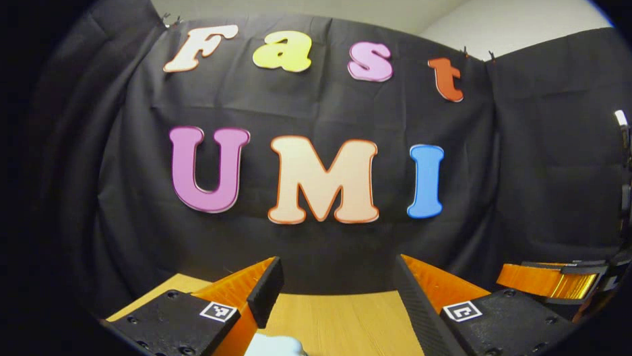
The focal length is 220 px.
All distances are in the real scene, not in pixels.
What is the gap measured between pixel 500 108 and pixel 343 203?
2.992 feet

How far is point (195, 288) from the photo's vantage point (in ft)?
1.91

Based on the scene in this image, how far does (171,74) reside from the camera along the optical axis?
58.6 cm

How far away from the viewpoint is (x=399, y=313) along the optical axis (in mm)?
503

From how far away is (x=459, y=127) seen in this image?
710 mm

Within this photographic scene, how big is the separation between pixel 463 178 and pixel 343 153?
1.635 ft

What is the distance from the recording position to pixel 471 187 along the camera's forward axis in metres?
0.70

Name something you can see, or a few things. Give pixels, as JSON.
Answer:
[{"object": "pale wooden table", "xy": [348, 331]}]

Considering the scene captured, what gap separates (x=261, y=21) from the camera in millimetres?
608

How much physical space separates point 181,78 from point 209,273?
2.595 ft

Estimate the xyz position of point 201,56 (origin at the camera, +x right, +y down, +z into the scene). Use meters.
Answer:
(-0.446, -0.490, 0.597)

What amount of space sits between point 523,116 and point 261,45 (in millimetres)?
1125

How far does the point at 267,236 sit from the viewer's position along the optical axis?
2.128ft

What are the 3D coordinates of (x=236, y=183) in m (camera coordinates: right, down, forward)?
(-0.248, 0.020, 0.636)

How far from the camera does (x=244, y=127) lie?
63.2 cm
